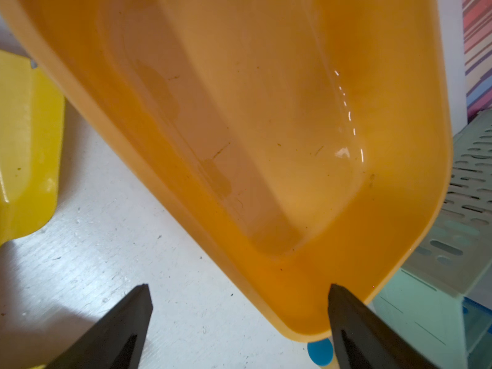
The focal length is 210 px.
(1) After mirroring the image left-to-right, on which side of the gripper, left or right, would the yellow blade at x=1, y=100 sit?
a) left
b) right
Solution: b
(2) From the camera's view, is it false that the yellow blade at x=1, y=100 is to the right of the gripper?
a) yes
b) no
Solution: a
